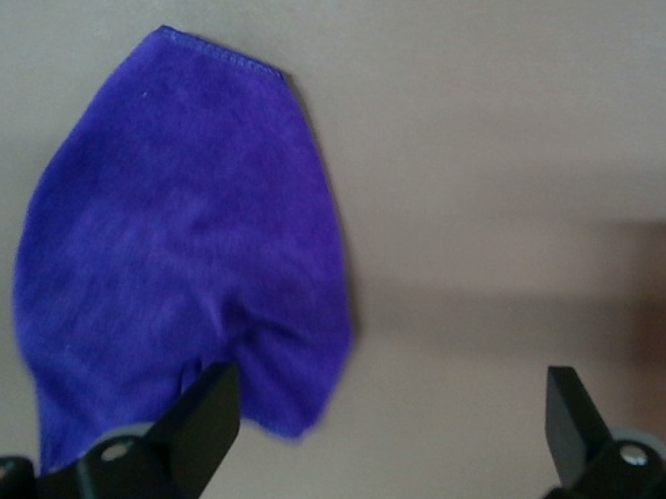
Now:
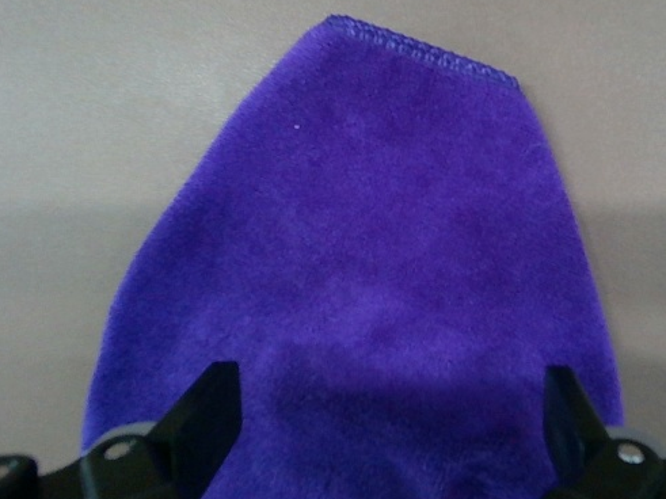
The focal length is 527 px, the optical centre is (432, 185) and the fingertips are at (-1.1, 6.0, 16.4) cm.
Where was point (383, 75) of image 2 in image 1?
[196, 65]
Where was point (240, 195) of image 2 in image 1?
[112, 135]
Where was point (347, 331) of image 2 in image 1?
[180, 221]
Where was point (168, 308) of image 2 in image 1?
[68, 204]
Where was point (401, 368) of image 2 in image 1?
[210, 244]
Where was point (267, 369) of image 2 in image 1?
[129, 242]
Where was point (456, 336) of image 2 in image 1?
[246, 227]
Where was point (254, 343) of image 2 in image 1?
[122, 227]
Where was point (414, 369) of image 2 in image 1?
[218, 245]
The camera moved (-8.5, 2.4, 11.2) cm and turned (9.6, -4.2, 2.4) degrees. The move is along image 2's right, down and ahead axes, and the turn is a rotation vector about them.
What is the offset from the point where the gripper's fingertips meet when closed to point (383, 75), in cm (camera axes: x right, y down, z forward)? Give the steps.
Match in image 1: (196, 65)
Lens distortion: small
Corrected for the turn = (196, 65) rotated by (-9.6, 4.2, -2.4) degrees = (243, 166)
Disparity in x = 243 − 383 = -140 px
Pixels from centre = 243 − 432 = -189 px
Depth = (focal length × move right − pixels from centre × move ahead) ÷ disparity = (527 × (-8.5) − (-189) × 11.2) ÷ (-140) = (-4479.5 − (-2116.8)) ÷ (-140) = -2362.7 ÷ (-140) = 16.9 cm
Right of the camera = (x − centre x) × depth ÷ focal length = (383 − 432) × 16.9 ÷ 527 = -1.6 cm
Down from the camera = (y − centre y) × depth ÷ focal length = (75 − 185) × 16.9 ÷ 527 = -3.5 cm
Offset = (right, down, depth) − fingertips = (-1.6, -3.5, 16.9) − (-1.1, 6.0, 16.4) = (-0.5, -9.5, 0.5) cm
Between the fingers? no
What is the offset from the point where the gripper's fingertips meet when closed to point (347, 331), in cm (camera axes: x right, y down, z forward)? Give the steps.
Match in image 1: (180, 221)
Lens distortion: small
Corrected for the turn = (180, 221) rotated by (-9.6, 4.2, -2.4) degrees = (223, 319)
Disparity in x = 223 − 347 = -124 px
Pixels from centre = 223 − 432 = -209 px
Depth = (focal length × move right − pixels from centre × move ahead) ÷ disparity = (527 × (-8.5) − (-209) × 11.2) ÷ (-124) = (-4479.5 − (-2340.8)) ÷ (-124) = -2138.7 ÷ (-124) = 17.2 cm
Right of the camera = (x − centre x) × depth ÷ focal length = (347 − 432) × 17.2 ÷ 527 = -2.8 cm
Down from the camera = (y − centre y) × depth ÷ focal length = (331 − 185) × 17.2 ÷ 527 = 4.8 cm
Offset = (right, down, depth) − fingertips = (-2.8, 4.8, 17.2) − (-1.1, 6.0, 16.4) = (-1.7, -1.2, 0.8) cm
Between the fingers? maybe
